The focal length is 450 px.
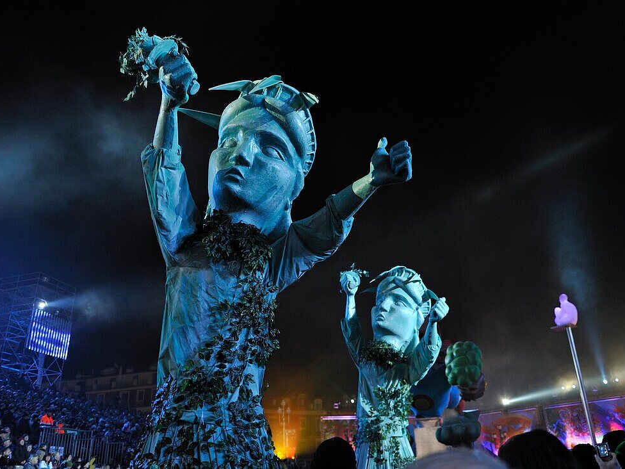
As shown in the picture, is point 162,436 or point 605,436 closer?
point 162,436

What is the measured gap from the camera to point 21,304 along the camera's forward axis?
27940mm

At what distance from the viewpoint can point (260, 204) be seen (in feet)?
10.3

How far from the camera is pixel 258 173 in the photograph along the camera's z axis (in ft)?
10.2

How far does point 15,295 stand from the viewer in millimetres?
27918

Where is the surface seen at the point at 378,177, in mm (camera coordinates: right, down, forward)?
(428, -374, 2894)

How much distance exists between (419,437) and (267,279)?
6.22 metres

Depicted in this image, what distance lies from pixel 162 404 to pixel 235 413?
1.29 ft

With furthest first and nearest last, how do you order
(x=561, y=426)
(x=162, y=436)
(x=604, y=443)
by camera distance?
(x=561, y=426), (x=604, y=443), (x=162, y=436)

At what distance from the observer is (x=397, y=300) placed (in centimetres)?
744

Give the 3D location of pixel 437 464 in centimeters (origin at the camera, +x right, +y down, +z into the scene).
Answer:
(33, 60, 116)

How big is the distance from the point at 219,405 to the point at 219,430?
0.40ft

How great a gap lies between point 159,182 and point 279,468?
1735 millimetres

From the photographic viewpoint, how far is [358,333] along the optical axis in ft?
24.4

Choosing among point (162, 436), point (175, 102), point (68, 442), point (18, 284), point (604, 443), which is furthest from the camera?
point (18, 284)

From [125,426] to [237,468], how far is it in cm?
1655

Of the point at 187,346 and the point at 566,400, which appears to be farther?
the point at 566,400

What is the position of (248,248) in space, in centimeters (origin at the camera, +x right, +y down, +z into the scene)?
(-40, 9, 277)

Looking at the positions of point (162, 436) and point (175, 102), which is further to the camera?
point (175, 102)

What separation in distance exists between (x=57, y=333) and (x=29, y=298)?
11.4 ft

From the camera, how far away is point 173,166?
2.67 m

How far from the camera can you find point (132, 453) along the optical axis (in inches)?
92.5

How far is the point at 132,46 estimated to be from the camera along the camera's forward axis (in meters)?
2.53
